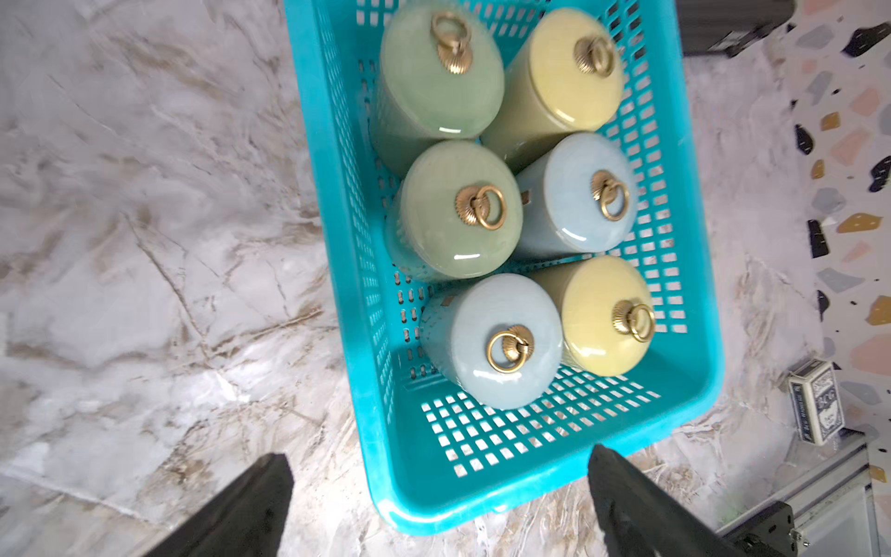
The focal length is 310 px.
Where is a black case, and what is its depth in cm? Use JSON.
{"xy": [722, 26], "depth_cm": 33.2}
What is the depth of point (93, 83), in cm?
20.6
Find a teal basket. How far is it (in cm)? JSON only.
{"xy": [459, 459], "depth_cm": 19.2}
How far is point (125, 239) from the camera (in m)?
0.209
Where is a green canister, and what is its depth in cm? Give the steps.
Location: (441, 80)
Edge pixels: (376, 81), (501, 100)
Span in pixels = √((501 − 376)² + (100 − 81)²) = 126 px
True span ≈ 7.6 cm
Distance from the camera = focal length × true span ÷ span in pixels = 310 × 7.6 ÷ 126 = 18.7 cm
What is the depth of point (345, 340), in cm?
15.2
